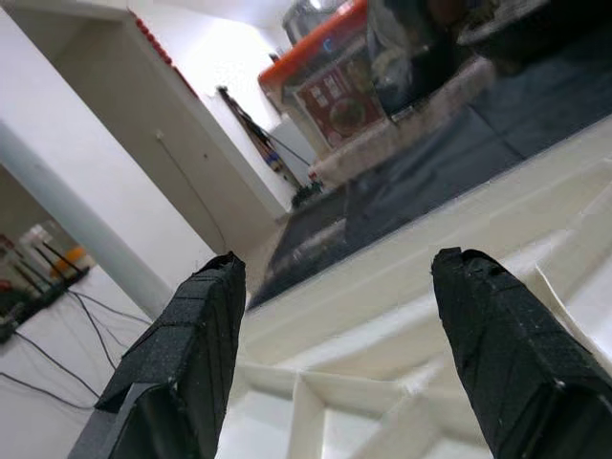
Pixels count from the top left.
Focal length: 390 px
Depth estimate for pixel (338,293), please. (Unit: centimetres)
32.7 cm

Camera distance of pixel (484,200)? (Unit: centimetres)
28.3 cm

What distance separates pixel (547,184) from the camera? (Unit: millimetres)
268 mm

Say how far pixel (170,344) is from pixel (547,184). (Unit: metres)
0.283 m

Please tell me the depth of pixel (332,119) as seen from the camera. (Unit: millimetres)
1043 mm

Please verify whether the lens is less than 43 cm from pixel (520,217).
yes

